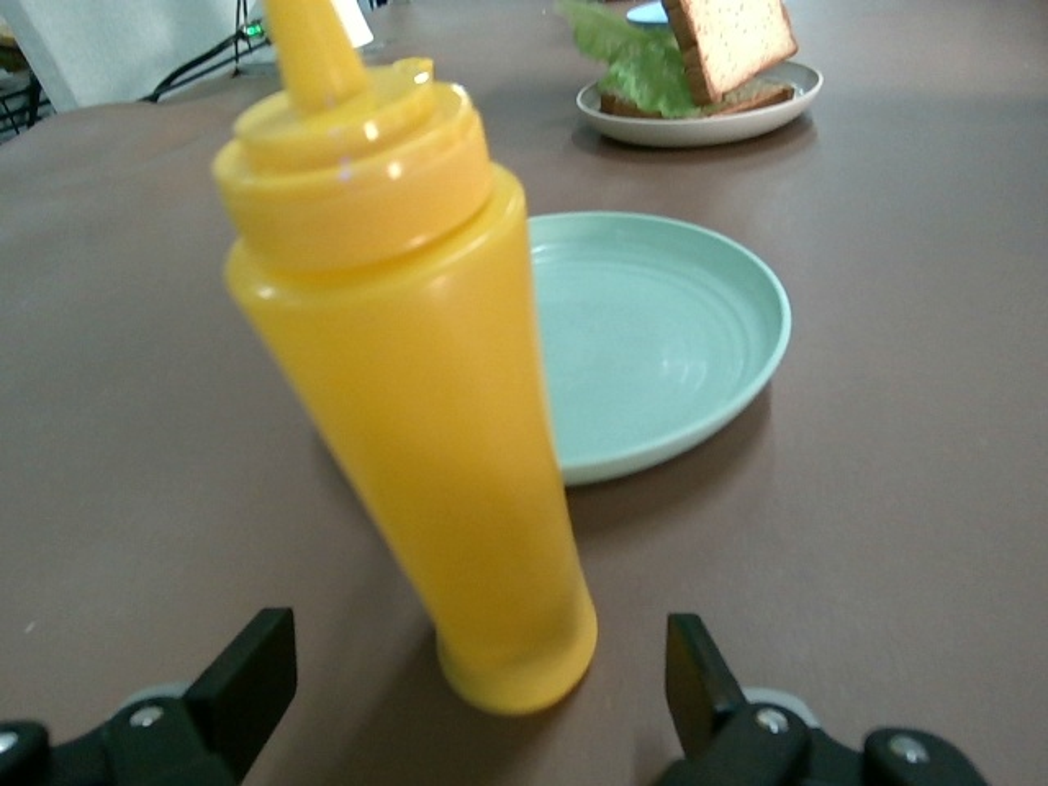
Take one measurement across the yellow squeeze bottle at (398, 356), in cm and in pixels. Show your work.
True size: about 4.1 cm
Edge pixels: (286, 375), (538, 333)
Size in pixels = sqrt((538 - 286)^2 + (375 - 333)^2) = 255 px
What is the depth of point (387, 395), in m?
0.095
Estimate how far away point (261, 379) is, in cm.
31.3
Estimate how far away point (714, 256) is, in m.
0.305
